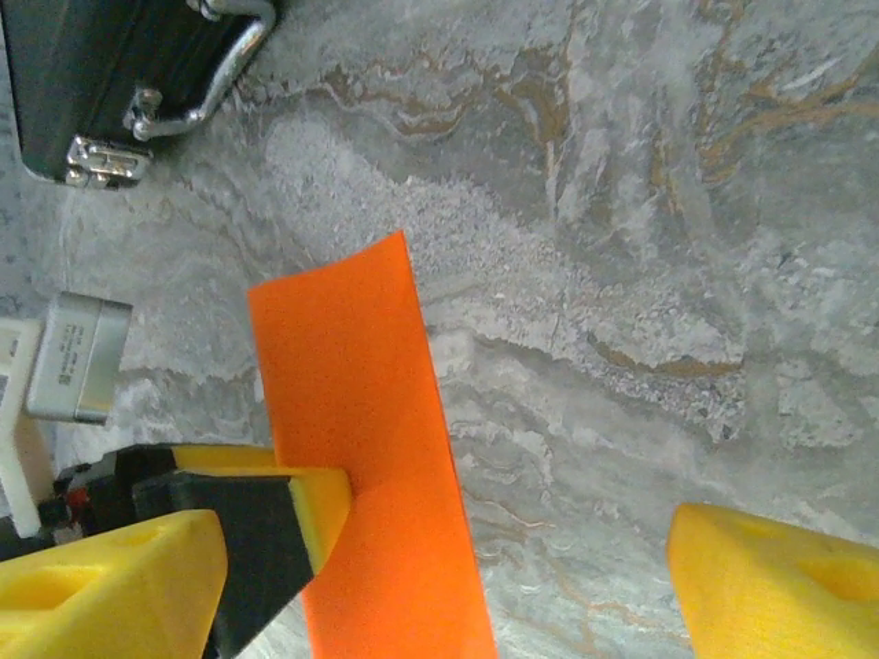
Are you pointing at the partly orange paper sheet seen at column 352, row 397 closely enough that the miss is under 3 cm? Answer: No.
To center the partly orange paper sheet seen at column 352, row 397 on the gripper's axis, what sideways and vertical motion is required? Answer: 3.8 cm to the left / 4.9 cm down.
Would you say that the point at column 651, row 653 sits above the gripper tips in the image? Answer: No.
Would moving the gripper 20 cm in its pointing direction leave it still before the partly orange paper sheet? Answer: No.
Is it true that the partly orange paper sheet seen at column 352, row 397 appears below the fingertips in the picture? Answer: No.
